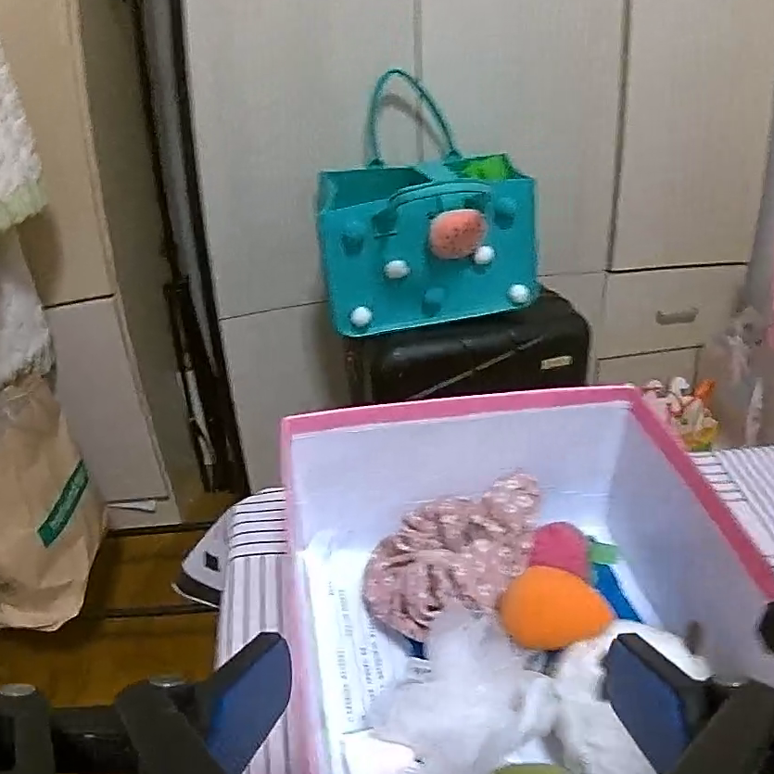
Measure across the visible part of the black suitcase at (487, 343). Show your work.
Actual size ≈ 37.0 cm
Opposite edges: (346, 356), (589, 335)
Size in the image = √((589 - 346)² + (356 - 335)²) = 244 px
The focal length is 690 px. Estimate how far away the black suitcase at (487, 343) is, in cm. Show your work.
Distance from the camera = focal length · actual size / size in the image = 690 · 37.0 / 244 = 104.6 cm
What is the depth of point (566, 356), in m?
1.032
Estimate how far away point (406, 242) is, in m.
0.877
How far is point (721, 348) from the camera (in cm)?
133.2
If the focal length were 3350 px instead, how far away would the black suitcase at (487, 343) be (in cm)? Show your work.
Distance from the camera = focal length · actual size / size in the image = 3350 · 37.0 / 244 = 508.0 cm
